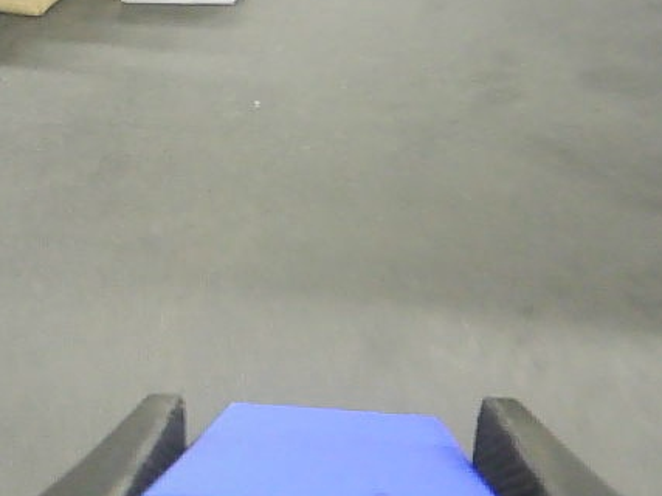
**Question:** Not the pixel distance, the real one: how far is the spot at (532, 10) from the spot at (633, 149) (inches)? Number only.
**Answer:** 12

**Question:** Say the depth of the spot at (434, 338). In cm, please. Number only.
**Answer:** 57

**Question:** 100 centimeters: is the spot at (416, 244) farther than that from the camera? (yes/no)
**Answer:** No

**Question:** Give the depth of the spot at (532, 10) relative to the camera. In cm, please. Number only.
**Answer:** 96

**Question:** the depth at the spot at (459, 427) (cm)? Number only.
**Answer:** 51

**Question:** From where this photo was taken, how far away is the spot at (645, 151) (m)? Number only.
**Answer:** 0.74

